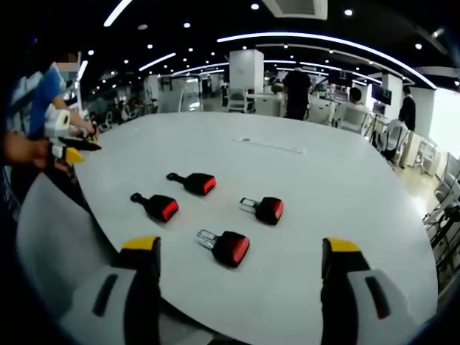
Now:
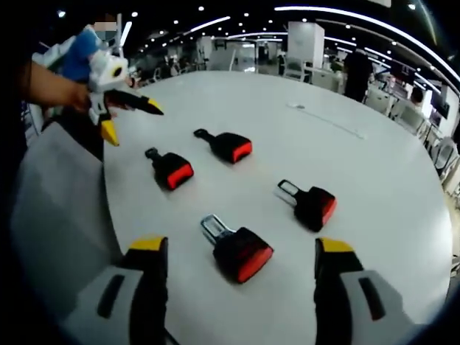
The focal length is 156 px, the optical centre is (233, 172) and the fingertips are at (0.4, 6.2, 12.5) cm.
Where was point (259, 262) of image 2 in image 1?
[244, 248]
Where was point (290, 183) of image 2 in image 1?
[248, 199]
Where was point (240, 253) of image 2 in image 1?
[229, 244]
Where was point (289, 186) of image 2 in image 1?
[248, 201]
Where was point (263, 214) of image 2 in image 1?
[235, 222]
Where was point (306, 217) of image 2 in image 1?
[264, 218]
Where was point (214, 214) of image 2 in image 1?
[204, 228]
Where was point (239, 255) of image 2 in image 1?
[229, 245]
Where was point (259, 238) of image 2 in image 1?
[238, 234]
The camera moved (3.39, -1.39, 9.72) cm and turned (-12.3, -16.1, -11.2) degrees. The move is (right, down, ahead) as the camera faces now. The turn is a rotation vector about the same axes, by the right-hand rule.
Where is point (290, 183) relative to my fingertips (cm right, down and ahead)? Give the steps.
In image 1: (248, 199)
Lens distortion: small
With the camera's turn undone = (248, 199) rotated by (12.3, 16.1, 11.2) degrees = (291, 173)
Shift in y = 173 - 183 = -10 px
Pixels from centre = 173 - 172 = 1 px
Depth = (focal length × move down - pixels from centre × move ahead) / shift = (156 × (-1.39) - 1 × 9.72) / (-10) = (-216.84 - 9.72) / (-10) = -226.56 / (-10) = 22.7 cm
Right of the camera ≈ 8.6 cm
Down from the camera ≈ 1.6 cm
Offset = (right, down, depth) - fingertips = (8.6, 1.6, 22.7) - (0.4, 6.2, 12.5) = (8.2, -4.6, 10.2) cm
If I closed now, would that point be between the fingertips? no
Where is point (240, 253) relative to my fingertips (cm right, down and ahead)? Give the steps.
In image 1: (229, 244)
Lens distortion: small
With the camera's turn undone = (229, 244) rotated by (12.3, 16.1, 11.2) degrees = (262, 210)
Shift in y = 210 - 253 = -43 px
Pixels from centre = 210 - 172 = 38 px
Depth = (focal length × move down - pixels from centre × move ahead) / shift = (156 × (-1.39) - 38 × 9.72) / (-43) = (-216.84 - 369.36) / (-43) = -586.2 / (-43) = 13.6 cm
Right of the camera ≈ 0.7 cm
Down from the camera ≈ 7.8 cm
Offset = (right, down, depth) - fingertips = (0.7, 7.8, 13.6) - (0.4, 6.2, 12.5) = (0.3, 1.6, 1.1) cm
If I closed now, would that point be between the fingertips? maybe
